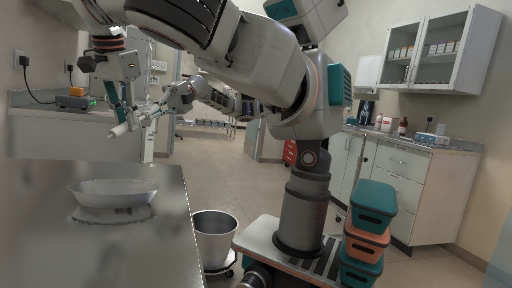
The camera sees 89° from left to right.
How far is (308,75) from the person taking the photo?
0.588 meters

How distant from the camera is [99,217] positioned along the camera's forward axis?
509 millimetres

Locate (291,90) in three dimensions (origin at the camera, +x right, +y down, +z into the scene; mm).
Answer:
(64, -97, 476)

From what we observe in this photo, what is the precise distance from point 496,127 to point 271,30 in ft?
7.918

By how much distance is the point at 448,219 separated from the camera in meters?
2.110

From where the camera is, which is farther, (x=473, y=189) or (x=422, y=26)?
(x=422, y=26)

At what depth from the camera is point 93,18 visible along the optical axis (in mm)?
515

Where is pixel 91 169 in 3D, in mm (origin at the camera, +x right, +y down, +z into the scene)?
(-473, 73, 754)

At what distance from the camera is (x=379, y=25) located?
10.380ft

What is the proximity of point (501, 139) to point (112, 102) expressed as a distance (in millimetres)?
2543

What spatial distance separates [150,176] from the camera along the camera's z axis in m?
0.765

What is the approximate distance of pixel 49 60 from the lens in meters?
1.487

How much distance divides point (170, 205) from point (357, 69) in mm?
3353

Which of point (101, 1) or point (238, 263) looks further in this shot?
point (238, 263)

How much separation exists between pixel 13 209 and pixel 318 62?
73.1cm

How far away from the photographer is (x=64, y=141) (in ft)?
3.968

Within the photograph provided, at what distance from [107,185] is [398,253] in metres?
2.238

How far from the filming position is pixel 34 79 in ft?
4.371

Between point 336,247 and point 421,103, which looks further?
point 421,103

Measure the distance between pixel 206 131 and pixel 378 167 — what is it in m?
4.990

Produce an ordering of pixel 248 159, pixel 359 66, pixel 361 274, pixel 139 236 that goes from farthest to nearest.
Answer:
1. pixel 248 159
2. pixel 359 66
3. pixel 361 274
4. pixel 139 236

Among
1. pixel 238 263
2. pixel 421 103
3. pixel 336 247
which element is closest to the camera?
pixel 336 247

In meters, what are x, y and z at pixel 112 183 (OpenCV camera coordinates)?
(-0.335, 0.092, 0.613)
